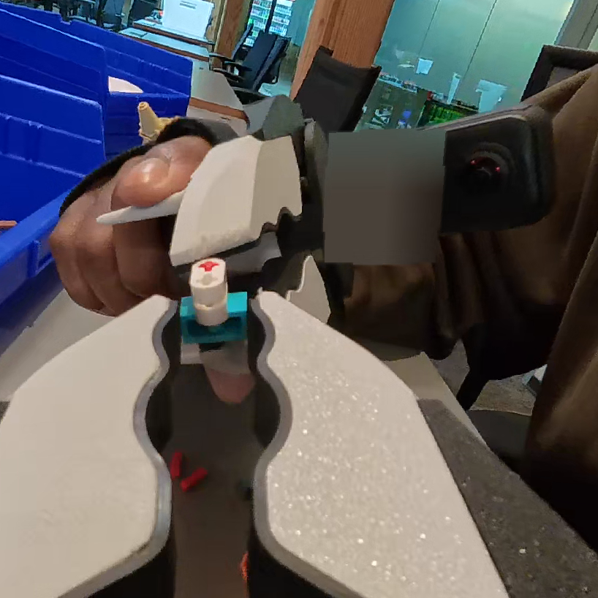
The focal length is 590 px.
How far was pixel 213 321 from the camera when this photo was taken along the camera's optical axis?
5.28 inches

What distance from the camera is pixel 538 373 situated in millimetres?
1680

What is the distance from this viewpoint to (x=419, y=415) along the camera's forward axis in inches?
3.70

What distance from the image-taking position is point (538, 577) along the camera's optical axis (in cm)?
7.1

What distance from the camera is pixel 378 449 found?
0.283ft

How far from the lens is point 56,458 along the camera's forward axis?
0.255ft

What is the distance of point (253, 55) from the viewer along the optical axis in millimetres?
4604

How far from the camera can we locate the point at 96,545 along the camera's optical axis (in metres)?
0.066

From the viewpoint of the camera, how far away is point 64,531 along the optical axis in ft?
0.221

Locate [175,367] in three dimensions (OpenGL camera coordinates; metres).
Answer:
(-0.026, -0.015, -0.117)
